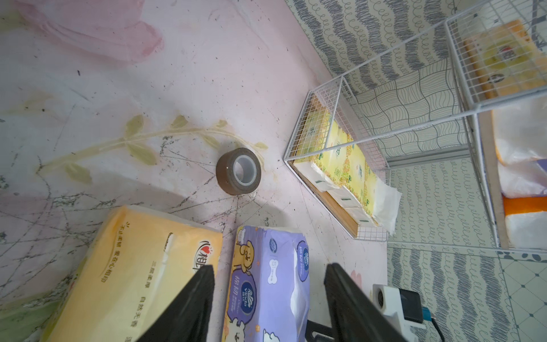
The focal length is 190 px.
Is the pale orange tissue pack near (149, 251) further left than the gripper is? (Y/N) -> Y.
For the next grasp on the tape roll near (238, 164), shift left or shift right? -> Left.
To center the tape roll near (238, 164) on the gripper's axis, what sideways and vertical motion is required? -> Left: 0.040 m / down: 0.020 m.
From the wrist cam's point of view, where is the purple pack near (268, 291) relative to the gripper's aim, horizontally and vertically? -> Left: 0.001 m / down: 0.107 m.
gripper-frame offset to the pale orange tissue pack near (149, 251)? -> Left: 0.092 m / down: 0.031 m / forward: 0.041 m.
